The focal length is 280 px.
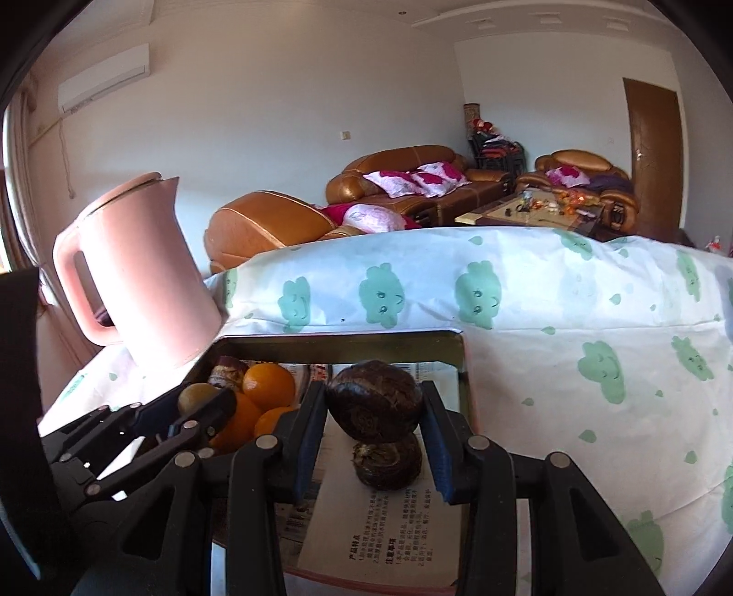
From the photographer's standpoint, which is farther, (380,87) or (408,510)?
(380,87)

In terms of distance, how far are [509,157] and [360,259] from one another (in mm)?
3868

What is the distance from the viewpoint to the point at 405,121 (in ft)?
9.050

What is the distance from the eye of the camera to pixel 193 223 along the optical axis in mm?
1786

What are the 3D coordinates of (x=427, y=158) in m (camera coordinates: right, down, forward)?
(0.639, -1.753, 2.753)

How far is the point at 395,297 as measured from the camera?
26.6 centimetres

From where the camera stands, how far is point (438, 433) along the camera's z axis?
0.263 ft

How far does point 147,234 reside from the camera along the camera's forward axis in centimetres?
21.0

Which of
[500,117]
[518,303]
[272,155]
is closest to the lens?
[518,303]

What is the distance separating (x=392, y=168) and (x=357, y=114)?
0.735 meters

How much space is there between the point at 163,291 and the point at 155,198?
10.1cm

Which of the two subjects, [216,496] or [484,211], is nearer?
[216,496]

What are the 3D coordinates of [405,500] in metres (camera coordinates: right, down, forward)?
(0.019, 0.099, 0.127)

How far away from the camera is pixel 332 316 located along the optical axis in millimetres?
283

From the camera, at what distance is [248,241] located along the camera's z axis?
114.2cm

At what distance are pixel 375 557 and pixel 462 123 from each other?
4.666m

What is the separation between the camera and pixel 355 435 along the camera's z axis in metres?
0.106

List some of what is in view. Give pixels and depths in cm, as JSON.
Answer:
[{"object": "printed paper", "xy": [390, 541], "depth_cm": 10.8}, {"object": "dark brown round fruit", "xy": [374, 401], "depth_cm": 9.8}]
